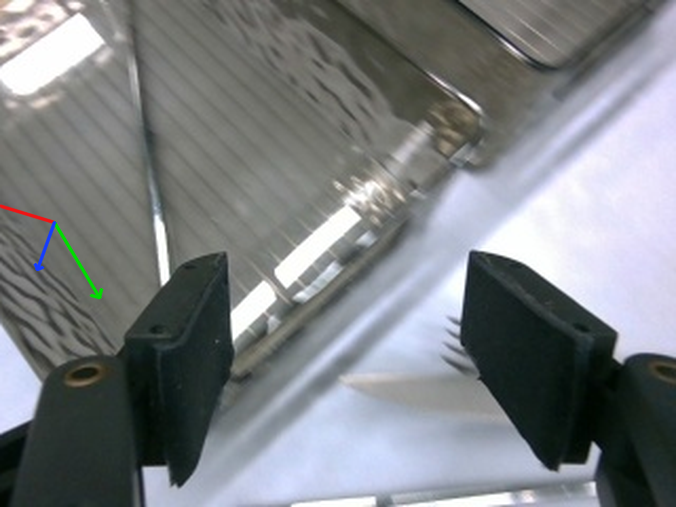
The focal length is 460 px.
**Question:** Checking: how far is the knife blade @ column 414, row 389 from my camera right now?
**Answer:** 17.6 centimeters

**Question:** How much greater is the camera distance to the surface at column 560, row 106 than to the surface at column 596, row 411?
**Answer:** 17.2 centimeters

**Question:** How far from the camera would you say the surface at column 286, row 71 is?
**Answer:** 23.4 centimeters

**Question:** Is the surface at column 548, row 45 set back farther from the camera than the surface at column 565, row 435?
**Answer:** yes

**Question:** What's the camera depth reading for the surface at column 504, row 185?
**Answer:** 23.1 centimeters

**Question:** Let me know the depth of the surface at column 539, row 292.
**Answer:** 8.4 centimeters

